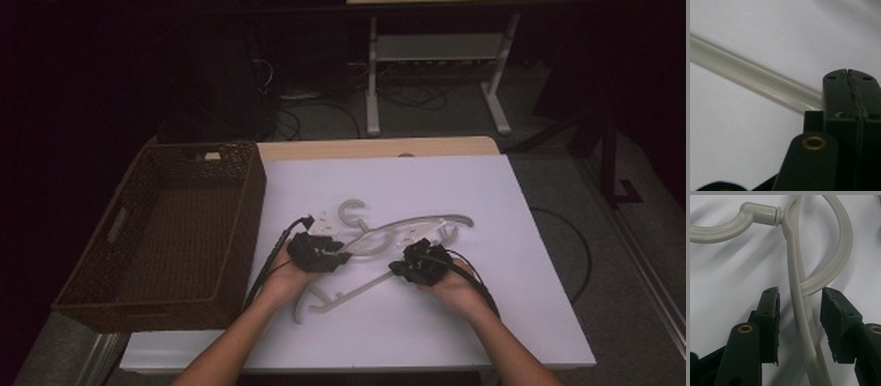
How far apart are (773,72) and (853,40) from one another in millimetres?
38

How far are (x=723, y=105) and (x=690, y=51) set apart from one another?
0.101 feet

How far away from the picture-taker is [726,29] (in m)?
0.14

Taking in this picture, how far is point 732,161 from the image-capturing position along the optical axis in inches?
4.78

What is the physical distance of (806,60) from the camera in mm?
132

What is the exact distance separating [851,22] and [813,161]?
0.09 metres

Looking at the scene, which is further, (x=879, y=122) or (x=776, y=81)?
(x=776, y=81)

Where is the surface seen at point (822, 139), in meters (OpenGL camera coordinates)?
(0.009, -0.010, -0.070)

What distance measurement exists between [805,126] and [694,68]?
7.0cm

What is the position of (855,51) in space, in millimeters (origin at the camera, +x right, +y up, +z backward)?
(31, 19, -130)

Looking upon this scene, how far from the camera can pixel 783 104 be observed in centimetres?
12.6

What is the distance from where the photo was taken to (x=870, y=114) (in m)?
0.07

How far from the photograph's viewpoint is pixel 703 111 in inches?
5.11

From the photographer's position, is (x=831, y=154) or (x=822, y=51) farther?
(x=822, y=51)

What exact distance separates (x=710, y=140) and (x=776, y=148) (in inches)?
1.07

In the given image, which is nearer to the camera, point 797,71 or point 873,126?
point 873,126

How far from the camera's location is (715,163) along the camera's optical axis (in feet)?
0.40

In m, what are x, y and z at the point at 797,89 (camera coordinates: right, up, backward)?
(0.005, 0.003, -0.128)

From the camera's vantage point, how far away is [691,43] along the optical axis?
140mm

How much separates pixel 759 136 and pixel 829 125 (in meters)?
0.06

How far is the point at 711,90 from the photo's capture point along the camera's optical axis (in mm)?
132
